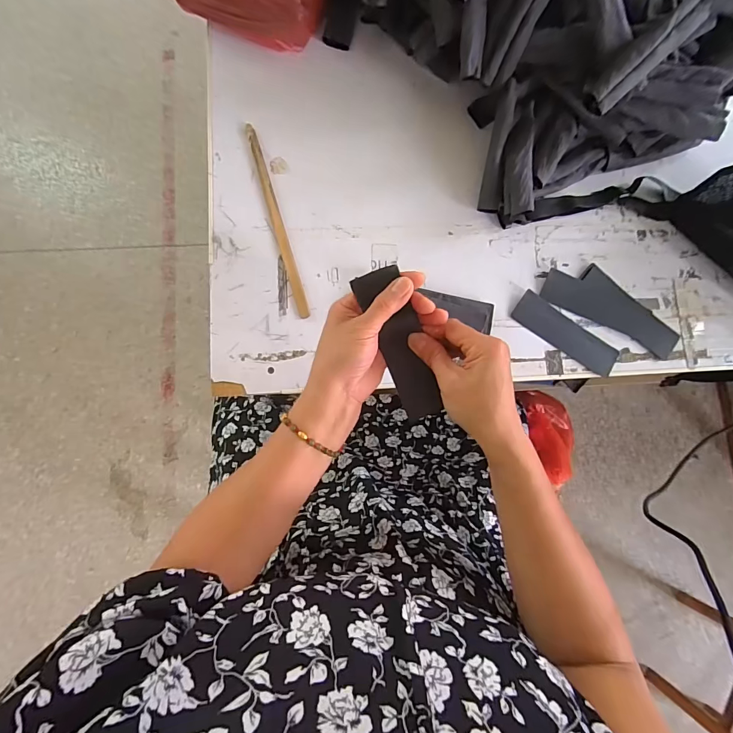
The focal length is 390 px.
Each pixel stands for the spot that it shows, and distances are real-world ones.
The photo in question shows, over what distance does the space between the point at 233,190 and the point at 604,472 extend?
4.490ft

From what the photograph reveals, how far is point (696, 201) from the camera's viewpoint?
534 millimetres

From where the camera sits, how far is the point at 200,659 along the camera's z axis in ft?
0.73

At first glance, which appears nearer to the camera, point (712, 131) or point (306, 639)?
point (306, 639)

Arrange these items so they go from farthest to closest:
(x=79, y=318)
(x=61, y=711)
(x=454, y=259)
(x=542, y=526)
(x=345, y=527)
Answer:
(x=79, y=318) > (x=454, y=259) > (x=345, y=527) > (x=542, y=526) > (x=61, y=711)

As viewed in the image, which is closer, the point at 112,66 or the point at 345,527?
the point at 345,527

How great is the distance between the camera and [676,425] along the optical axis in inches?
52.64

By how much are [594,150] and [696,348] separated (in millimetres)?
305

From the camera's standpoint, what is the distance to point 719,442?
131.4cm

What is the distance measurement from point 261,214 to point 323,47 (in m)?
0.26

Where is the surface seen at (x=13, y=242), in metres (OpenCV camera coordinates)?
(-1.149, -0.402, 1.257)

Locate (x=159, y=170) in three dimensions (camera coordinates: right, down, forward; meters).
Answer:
(-0.710, -0.671, 1.326)

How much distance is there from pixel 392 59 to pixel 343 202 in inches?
8.56

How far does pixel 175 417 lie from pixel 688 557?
5.480 feet

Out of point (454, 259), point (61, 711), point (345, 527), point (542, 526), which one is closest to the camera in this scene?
point (61, 711)

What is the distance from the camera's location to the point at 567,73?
17.95 inches

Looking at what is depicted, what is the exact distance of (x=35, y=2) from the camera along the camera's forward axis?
132.3cm

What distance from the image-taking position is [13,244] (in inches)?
49.48

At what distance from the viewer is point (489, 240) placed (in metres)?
0.52

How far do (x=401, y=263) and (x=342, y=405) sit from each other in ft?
0.82

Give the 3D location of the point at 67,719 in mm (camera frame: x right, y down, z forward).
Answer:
(-154, 182, 199)

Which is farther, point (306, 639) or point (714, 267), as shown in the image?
point (714, 267)

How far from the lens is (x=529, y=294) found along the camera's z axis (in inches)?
20.09
